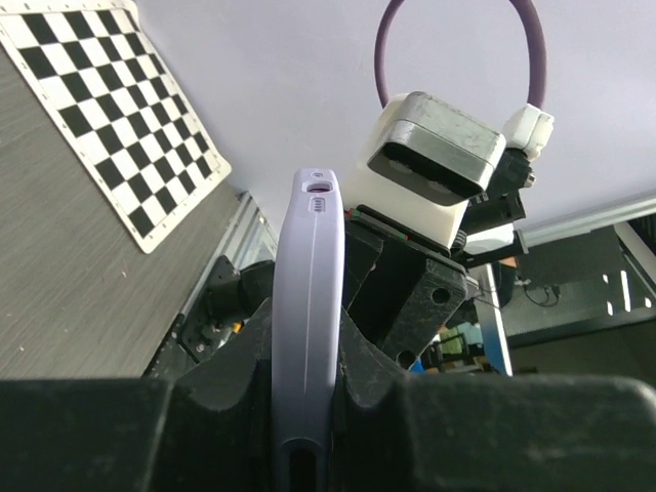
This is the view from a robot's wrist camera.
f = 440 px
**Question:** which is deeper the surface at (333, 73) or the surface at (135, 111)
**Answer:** surface at (333, 73)

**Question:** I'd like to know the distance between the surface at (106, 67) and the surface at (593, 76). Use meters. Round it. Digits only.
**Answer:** 0.76

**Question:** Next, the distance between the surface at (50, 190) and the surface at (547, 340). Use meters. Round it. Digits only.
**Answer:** 5.28

